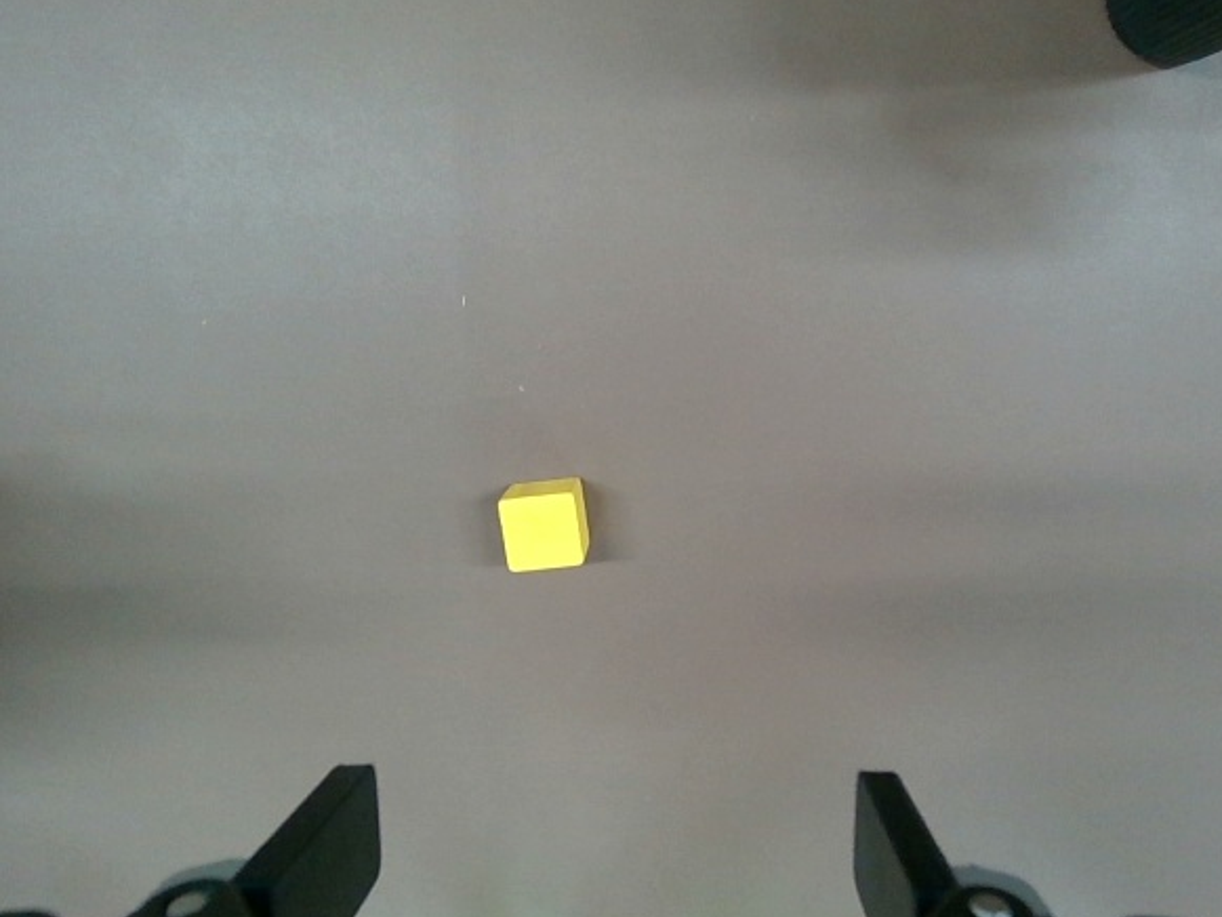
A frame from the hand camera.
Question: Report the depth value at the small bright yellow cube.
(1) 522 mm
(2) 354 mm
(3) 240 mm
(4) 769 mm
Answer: 1

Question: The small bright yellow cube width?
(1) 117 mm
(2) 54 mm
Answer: 2

